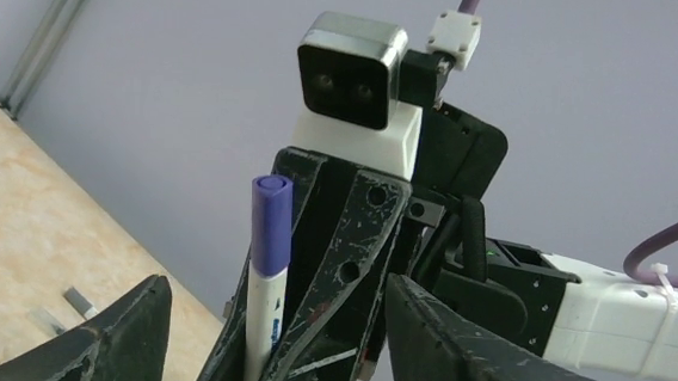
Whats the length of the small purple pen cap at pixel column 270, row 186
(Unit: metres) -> 0.032 metres
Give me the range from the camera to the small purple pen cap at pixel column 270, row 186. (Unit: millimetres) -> 153 millimetres
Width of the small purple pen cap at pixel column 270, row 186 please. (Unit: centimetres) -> 1.2 centimetres
